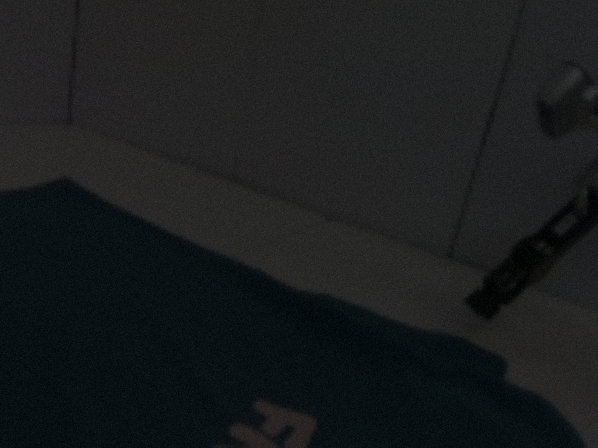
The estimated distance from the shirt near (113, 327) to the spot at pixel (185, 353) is 7cm.
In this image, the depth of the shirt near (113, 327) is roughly 46cm.
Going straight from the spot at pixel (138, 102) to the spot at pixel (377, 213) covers 49cm.
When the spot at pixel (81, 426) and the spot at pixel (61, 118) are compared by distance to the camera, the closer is the spot at pixel (81, 426).
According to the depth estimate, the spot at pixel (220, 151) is 97cm from the camera.
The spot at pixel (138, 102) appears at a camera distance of 104cm.
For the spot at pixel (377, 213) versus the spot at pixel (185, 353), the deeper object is the spot at pixel (377, 213).
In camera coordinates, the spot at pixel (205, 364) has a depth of 44cm.
